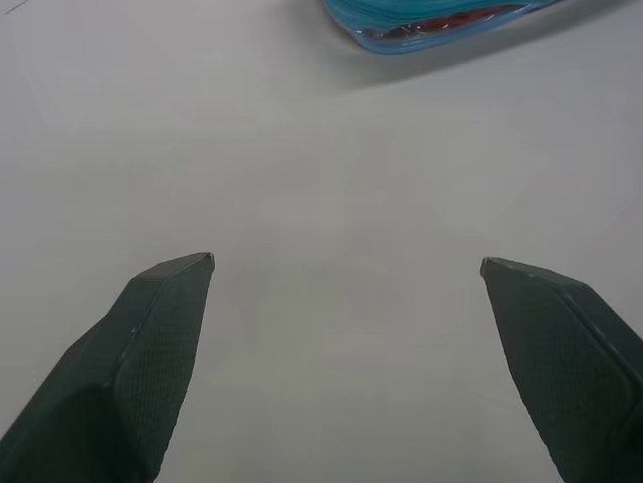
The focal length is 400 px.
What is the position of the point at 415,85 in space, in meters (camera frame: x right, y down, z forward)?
(0.051, -0.085, 0.216)

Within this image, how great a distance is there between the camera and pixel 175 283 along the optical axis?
2.96 inches

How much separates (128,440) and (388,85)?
0.209 m

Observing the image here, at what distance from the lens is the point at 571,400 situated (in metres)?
0.066

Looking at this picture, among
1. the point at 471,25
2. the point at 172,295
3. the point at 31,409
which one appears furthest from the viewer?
the point at 471,25

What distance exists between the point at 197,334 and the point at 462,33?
209 millimetres

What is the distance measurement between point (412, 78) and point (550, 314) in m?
0.180

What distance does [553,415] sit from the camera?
2.76 inches

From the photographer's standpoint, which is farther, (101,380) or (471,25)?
(471,25)

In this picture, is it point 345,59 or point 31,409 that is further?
point 345,59

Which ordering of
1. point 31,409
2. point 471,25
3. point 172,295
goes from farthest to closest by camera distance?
1. point 471,25
2. point 172,295
3. point 31,409

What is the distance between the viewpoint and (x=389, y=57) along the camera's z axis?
0.744 feet

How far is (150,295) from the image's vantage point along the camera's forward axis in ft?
0.223

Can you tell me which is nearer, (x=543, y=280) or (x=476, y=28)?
(x=543, y=280)

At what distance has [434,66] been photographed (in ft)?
0.718

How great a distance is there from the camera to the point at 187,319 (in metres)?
0.082

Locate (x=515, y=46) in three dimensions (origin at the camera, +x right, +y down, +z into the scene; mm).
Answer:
(106, -107, 216)

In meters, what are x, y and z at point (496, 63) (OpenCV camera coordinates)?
(0.095, -0.097, 0.214)

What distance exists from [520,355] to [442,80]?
175mm

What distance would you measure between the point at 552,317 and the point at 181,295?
7.0cm

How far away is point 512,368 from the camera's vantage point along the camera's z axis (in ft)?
0.282

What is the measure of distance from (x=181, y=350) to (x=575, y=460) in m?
0.073

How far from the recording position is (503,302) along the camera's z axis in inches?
3.54
